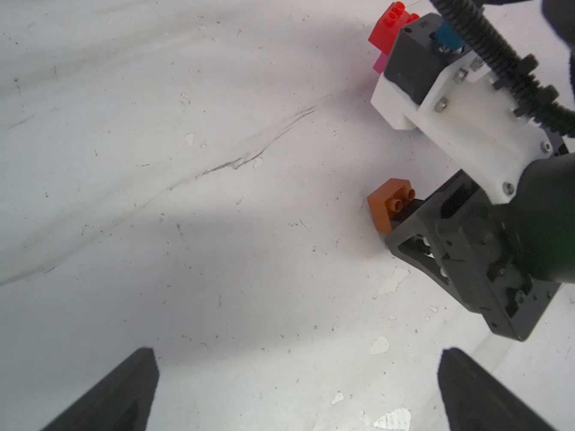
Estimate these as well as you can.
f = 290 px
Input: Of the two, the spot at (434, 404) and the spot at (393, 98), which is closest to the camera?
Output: spot at (393, 98)
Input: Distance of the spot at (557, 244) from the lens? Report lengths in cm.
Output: 13.0
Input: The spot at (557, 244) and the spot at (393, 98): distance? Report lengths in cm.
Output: 11.0
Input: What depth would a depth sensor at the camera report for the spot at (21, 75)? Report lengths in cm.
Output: 21.4
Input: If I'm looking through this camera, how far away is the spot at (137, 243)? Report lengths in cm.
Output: 20.1
